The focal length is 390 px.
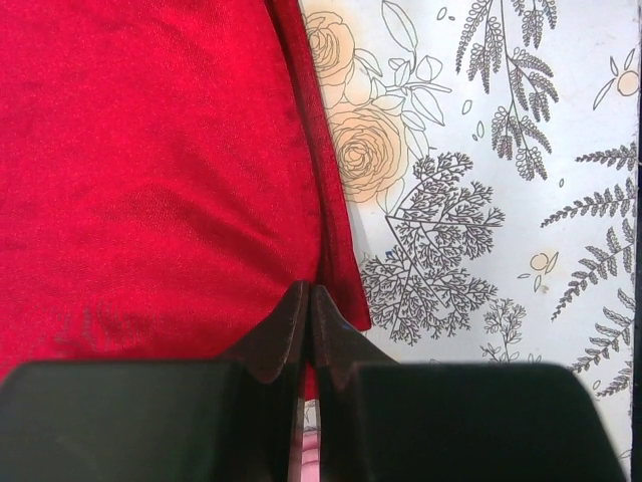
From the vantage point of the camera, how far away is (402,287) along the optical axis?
6.81 inches

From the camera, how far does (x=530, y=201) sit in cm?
15.8

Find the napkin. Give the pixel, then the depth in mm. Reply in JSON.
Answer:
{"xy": [151, 151], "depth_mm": 158}

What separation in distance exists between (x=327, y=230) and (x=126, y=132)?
90 mm

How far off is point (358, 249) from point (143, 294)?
0.321ft

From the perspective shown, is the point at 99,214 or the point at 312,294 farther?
the point at 99,214

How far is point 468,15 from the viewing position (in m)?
0.14

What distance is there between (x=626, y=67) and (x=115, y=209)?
20.6 cm

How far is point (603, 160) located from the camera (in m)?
0.15

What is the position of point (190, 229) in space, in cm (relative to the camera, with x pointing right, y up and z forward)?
(-5.2, 0.6, 16.6)

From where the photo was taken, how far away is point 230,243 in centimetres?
16.6

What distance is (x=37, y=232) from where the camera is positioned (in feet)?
0.57

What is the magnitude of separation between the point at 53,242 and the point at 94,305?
0.03 m

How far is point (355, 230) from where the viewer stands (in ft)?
0.55

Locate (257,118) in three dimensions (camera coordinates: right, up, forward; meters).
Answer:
(-0.022, 0.049, 0.152)

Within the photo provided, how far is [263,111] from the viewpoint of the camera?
0.496 ft

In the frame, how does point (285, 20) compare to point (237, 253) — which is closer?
point (285, 20)

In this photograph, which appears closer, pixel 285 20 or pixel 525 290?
pixel 285 20
